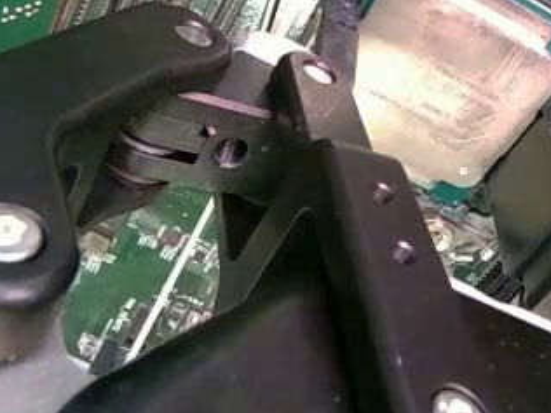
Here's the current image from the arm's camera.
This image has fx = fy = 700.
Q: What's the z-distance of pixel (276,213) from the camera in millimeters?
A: 98
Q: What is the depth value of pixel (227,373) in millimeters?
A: 66
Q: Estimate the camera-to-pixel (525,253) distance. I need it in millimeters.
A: 126
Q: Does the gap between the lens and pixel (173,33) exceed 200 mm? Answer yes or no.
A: no
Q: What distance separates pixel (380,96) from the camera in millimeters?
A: 145
